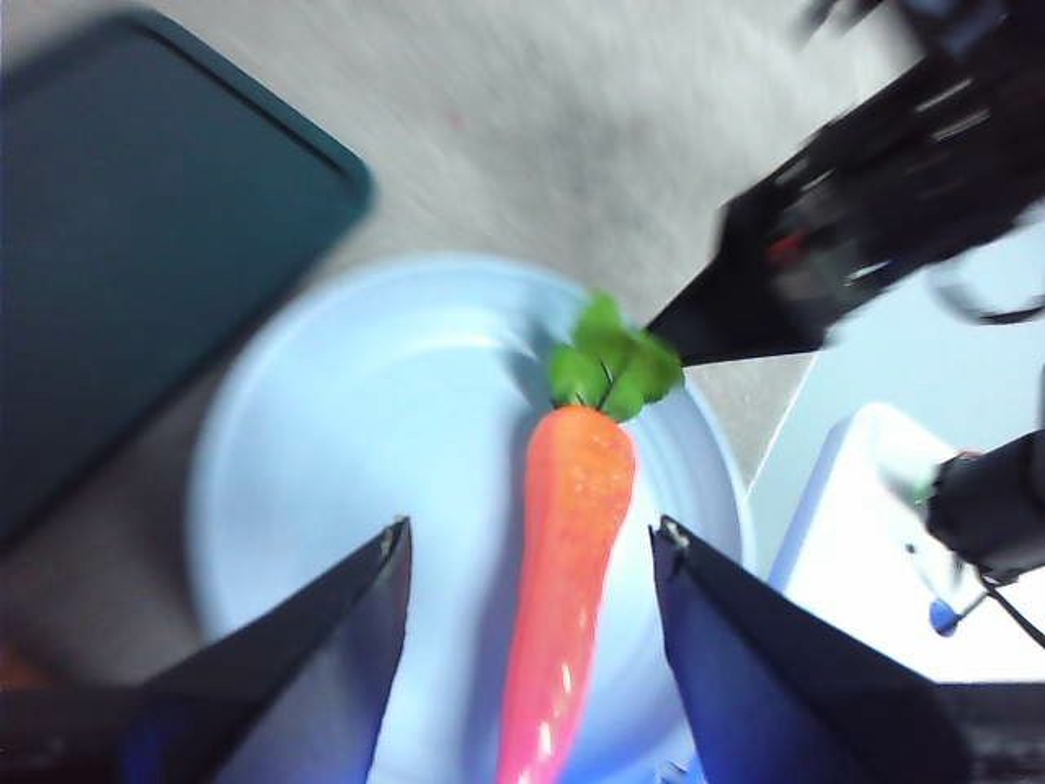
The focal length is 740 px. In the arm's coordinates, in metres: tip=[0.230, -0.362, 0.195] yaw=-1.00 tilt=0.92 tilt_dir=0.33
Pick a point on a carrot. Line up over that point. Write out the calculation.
Carrot: pixel (572, 557)
Where the gripper would land: (393, 693)
Offset right in the image ≈ 0.059 m
Offset up in the image ≈ 0.045 m
Image right, in the arm's axes = (cos(yaw), sin(yaw)) = (cos(-1.00), sin(-1.00)) = (0.540, -0.841)
Image up, in the arm's axes = (-sin(yaw), cos(yaw)) = (0.841, 0.540)
Move = offset right × image right + offset up × image up = 0.059 × (0.540, -0.841) + 0.045 × (0.841, 0.540) = (0.070, -0.025) m
Goal = tip + move = (0.230, -0.362) + (0.070, -0.025) = (0.300, -0.387) m
Length of the move = √(0.070² + (-0.025)²) = 0.074 m
Lined up before moving (within 0.02 m)? 0.074 ≥ 0.02, so no
